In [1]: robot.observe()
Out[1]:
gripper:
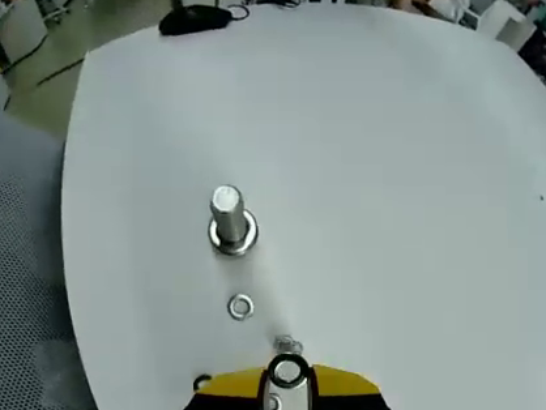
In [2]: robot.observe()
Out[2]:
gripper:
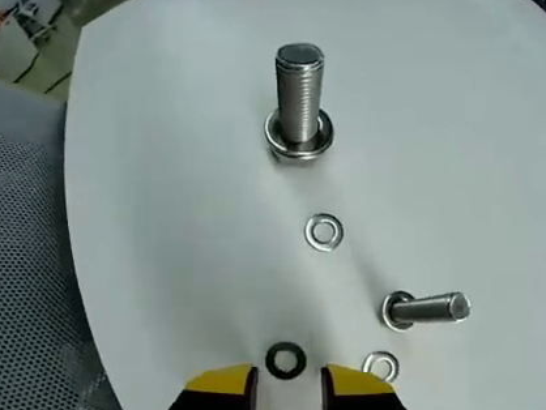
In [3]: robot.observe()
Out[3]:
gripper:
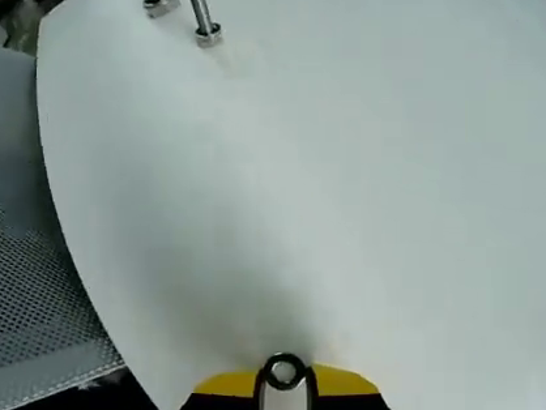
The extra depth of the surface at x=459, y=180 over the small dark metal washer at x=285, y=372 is 2.7 cm.
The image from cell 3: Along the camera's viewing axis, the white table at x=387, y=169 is 14.5 cm out.
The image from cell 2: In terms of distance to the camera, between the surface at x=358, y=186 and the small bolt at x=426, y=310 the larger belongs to the surface at x=358, y=186.
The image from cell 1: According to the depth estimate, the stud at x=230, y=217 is 15.9 cm from the camera.
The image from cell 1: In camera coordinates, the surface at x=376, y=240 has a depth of 22.5 cm.
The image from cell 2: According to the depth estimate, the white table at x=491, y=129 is 16.5 cm from the camera.
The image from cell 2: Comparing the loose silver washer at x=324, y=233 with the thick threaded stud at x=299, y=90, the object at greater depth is the loose silver washer.
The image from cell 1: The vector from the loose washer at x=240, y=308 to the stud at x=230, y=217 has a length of 7.7 cm.
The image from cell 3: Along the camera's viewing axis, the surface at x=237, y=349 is 12.1 cm out.
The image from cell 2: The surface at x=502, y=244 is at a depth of 13.0 cm.
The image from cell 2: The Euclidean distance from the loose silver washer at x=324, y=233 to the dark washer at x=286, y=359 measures 6.6 cm.
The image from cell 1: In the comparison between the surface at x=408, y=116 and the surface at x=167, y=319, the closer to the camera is the surface at x=167, y=319.
